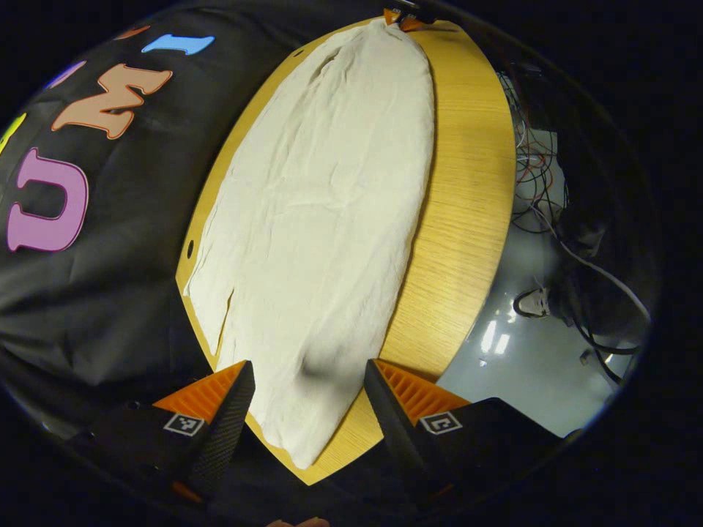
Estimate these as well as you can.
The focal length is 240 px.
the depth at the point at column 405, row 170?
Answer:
Depth: 0.137 metres.
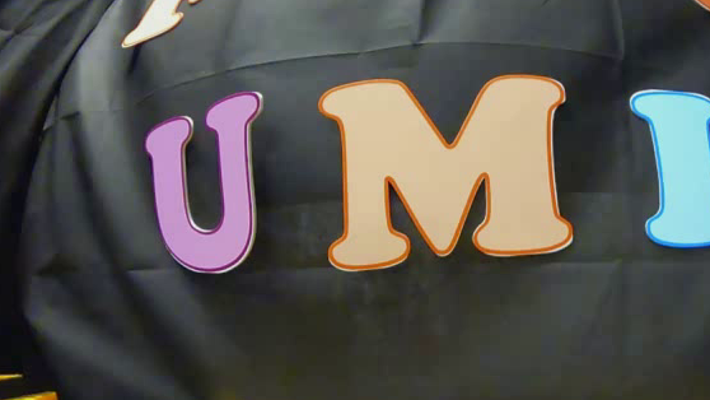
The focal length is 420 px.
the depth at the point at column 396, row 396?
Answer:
Depth: 0.554 metres.
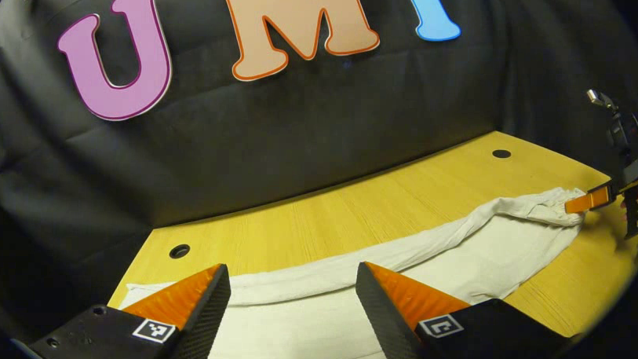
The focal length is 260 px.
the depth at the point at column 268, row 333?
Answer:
Depth: 0.253 metres.
